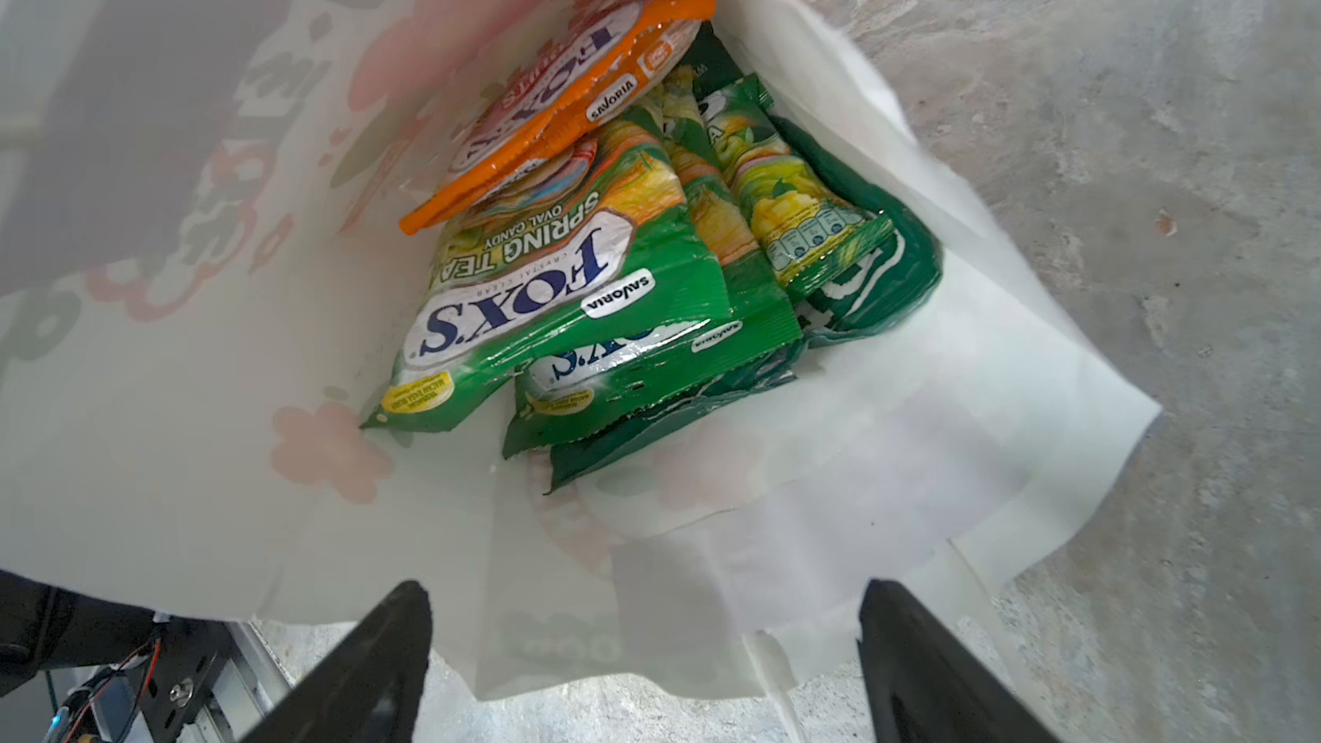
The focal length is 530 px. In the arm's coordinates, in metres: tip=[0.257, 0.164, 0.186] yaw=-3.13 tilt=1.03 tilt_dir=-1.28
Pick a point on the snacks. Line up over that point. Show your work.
Snacks: at (568, 287)
Spot straight below the gripper: (810, 615)
Error right in the image ≈ -0.039 m
Error up in the image ≈ 0.088 m
Image right, in the arm's axes = (cos(yaw), sin(yaw)) = (cos(-3.13), sin(-3.13)) = (-1.000, -0.012)
Image up, in the arm's axes = (-sin(yaw), cos(yaw)) = (0.012, -1.000)
Move = error right × image right + error up × image up = -0.039 × (-1.000, -0.012) + 0.088 × (0.012, -1.000) = (0.040, -0.088) m
Target = tip + move = (0.257, 0.164) + (0.040, -0.088) = (0.297, 0.076) m
Distance to move = √(0.040² + (-0.088)²) = 0.097 m
Lined up before moving (within 0.02 m)? 0.097 ≥ 0.02, so no
